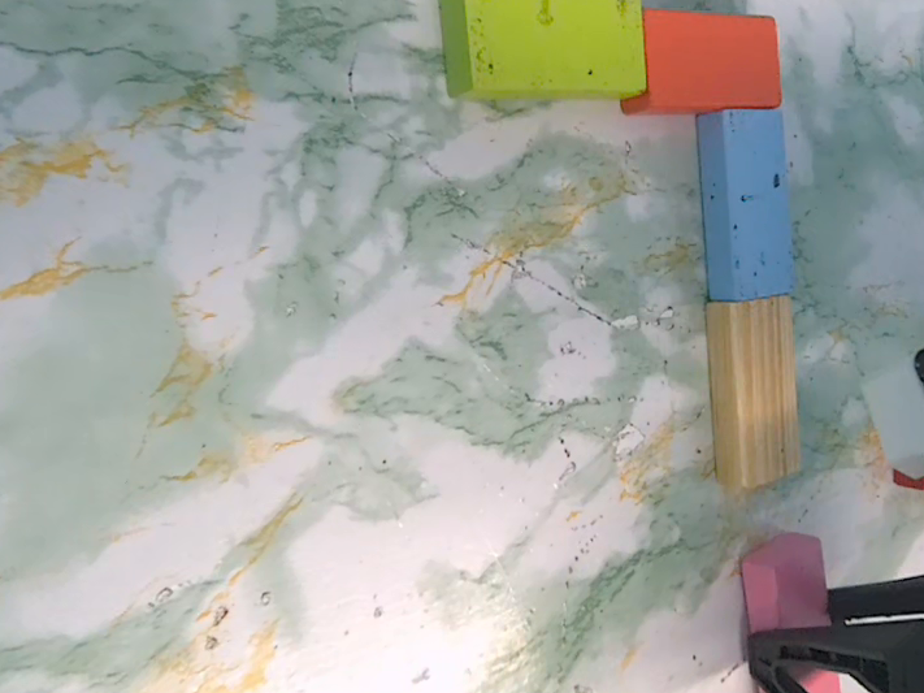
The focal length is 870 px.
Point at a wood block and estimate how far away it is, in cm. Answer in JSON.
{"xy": [758, 442], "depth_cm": 29.7}
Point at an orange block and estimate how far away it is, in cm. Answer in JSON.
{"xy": [715, 52], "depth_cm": 28.4}
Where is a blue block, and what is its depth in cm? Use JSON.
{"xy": [741, 139], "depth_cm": 29.2}
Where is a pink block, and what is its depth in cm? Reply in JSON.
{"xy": [784, 567], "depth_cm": 30.2}
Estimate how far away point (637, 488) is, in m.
0.284
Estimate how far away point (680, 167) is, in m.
0.295
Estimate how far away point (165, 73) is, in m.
0.203
